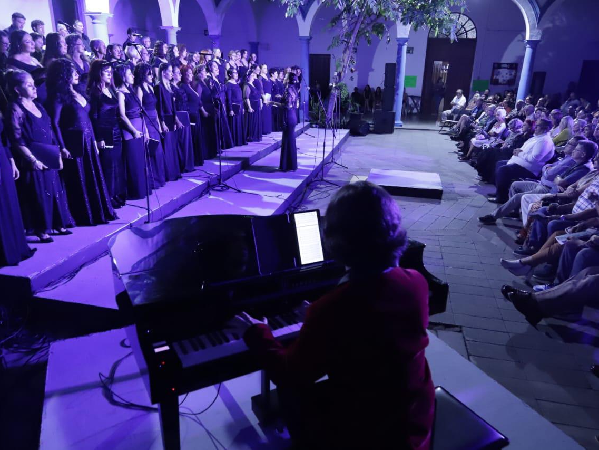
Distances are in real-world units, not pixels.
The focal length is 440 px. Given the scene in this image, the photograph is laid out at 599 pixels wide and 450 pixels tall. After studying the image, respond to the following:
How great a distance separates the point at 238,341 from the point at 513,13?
60.9 ft

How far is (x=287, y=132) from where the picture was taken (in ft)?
23.6

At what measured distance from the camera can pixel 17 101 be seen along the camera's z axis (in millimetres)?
3467

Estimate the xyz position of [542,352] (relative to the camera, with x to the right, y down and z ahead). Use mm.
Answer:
(1754, 917, 3143)

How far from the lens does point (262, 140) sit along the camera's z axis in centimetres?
985

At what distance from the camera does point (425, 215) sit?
20.2 feet

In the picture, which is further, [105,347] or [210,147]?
[210,147]

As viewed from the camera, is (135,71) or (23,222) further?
(135,71)

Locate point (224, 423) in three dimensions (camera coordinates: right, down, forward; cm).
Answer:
(-41, 109, 240)

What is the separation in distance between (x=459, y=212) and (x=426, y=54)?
1336 cm

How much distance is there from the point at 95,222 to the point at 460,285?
11.9 feet

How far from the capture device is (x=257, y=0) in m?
17.3

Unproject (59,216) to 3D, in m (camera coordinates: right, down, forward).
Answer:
(-2.20, -0.08, 4.01)

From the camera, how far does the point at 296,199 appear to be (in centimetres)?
658

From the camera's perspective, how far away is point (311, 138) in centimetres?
1124

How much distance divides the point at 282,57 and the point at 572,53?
11.0 metres

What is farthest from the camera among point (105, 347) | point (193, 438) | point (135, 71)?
point (135, 71)

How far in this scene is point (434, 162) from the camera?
9.61m

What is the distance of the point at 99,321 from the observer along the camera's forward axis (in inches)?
128

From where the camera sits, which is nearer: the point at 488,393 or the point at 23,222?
the point at 488,393

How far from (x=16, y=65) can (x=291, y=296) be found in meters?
4.34

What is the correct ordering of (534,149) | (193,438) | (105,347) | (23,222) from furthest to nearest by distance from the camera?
(534,149), (23,222), (105,347), (193,438)

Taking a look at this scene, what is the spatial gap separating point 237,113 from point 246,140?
33.5 inches
